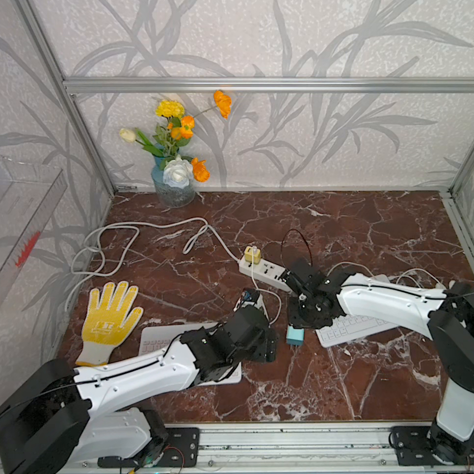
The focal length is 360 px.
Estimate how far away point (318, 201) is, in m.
1.21
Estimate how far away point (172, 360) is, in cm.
55.0
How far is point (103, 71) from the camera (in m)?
0.95
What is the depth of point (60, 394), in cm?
47.1
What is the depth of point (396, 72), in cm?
96.6
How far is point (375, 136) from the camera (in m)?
1.12
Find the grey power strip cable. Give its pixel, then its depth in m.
(129, 224), 1.137 m
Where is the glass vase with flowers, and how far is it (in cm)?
(174, 175), 90.1 cm
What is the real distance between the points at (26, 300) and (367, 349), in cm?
82.5
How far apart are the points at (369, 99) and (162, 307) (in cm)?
81.4
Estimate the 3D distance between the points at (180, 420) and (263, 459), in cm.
19.5
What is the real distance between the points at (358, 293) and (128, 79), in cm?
80.2
